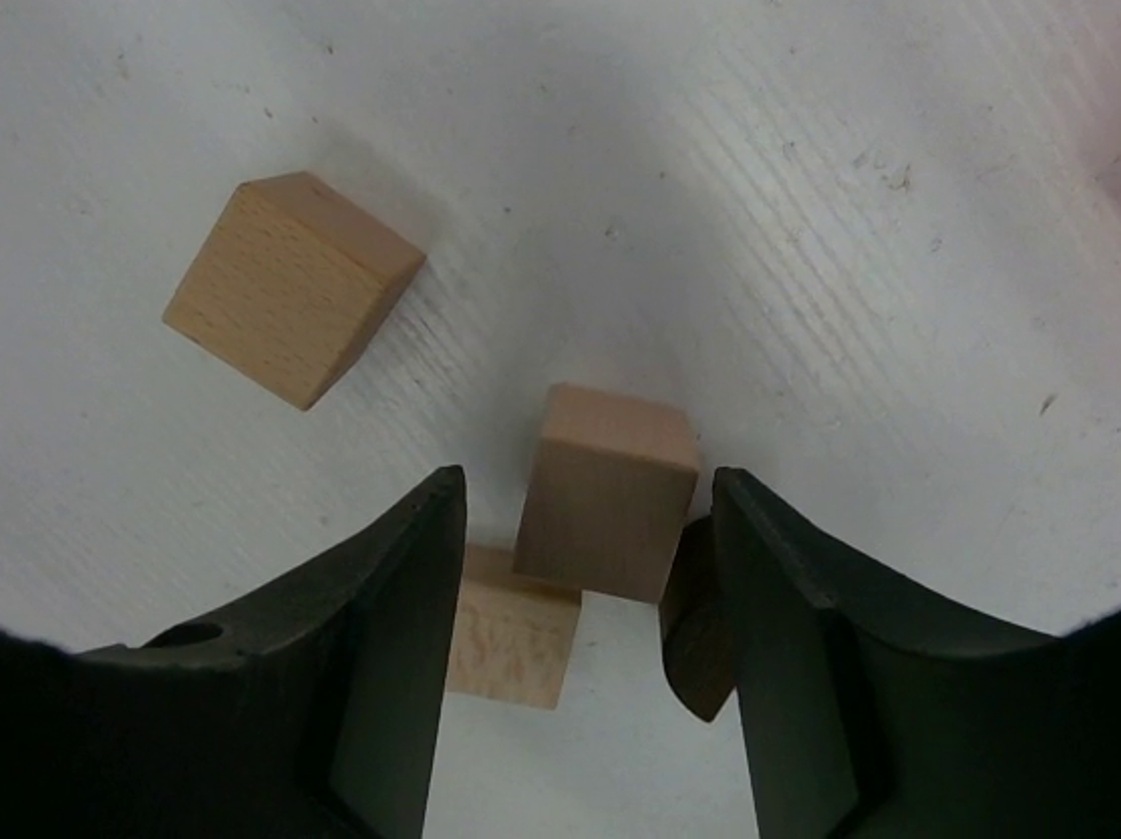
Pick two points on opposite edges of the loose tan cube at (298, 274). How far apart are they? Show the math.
Physical size ≈ 3.7 cm
Edges: (238, 368), (347, 199)
Size in the image = √((347 - 238)² + (368 - 199)²) = 201 px
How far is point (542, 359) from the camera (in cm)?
16.0
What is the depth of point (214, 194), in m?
0.151
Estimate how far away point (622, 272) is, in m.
0.154
